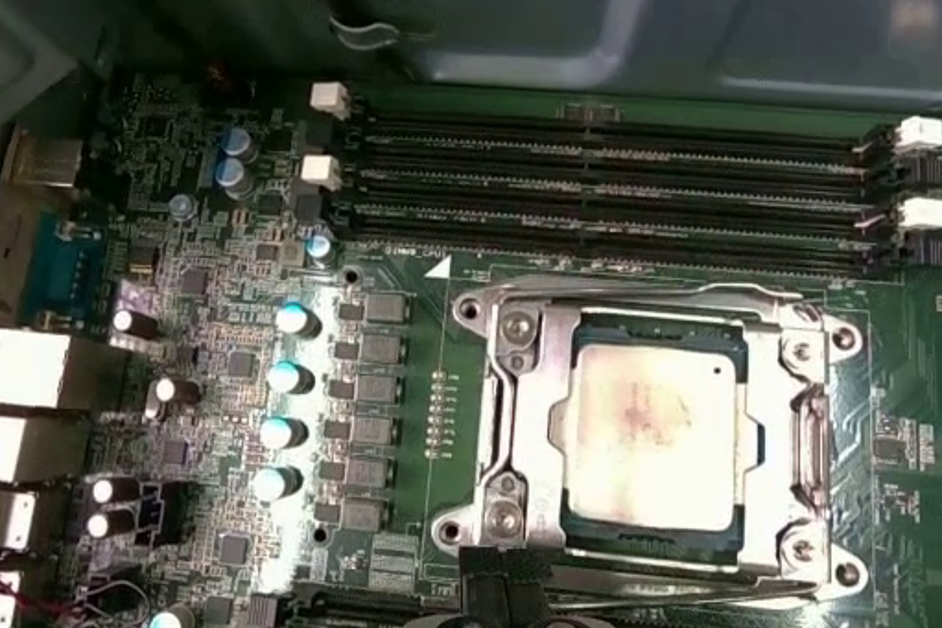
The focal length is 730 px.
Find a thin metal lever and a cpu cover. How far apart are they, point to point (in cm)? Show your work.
Thin metal lever: at (710, 601), depth ≈ 17.0 cm
Cpu cover: at (524, 404), depth ≈ 17.9 cm
Gap in the image plane ≈ 6.2 cm
Depth gap = 17.9 - 17.0 = 0.9 cm
Distance = √(gap in the image plane² + depth gap²) = √(6.2² + 0.9²) = 6.3 cm
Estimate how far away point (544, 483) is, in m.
0.173
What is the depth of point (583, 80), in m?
0.201
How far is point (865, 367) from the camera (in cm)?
18.1
